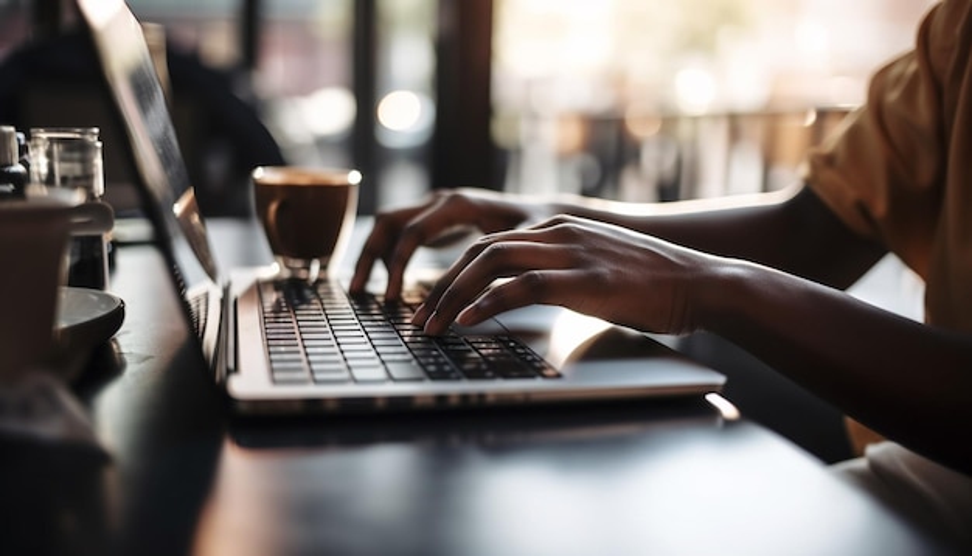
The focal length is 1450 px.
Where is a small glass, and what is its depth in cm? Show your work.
Location: (76, 185)
Edges: (58, 128), (97, 288)
Span in pixels = √((97 − 58)² + (288 − 128)²) = 165 px
True span ≈ 10.0 cm
Distance = focal length × true span / span in pixels = 1450 × 10.0 / 165 = 87.9 cm
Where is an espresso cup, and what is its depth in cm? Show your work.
Location: (306, 216)
Edges: (297, 166), (315, 278)
Span in pixels = √((315 − 297)² + (278 − 166)²) = 113 px
True span ≈ 8.2 cm
Distance = focal length × true span / span in pixels = 1450 × 8.2 / 113 = 105.2 cm
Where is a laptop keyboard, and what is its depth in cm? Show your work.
Location: (378, 342)
Edges: (266, 323), (558, 373)
Span in pixels = √((558 − 266)² + (373 − 323)²) = 296 px
True span ≈ 16.1 cm
Distance = focal length × true span / span in pixels = 1450 × 16.1 / 296 = 78.9 cm
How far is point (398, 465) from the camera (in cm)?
65.7
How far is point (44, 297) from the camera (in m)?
0.605
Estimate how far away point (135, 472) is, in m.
0.642
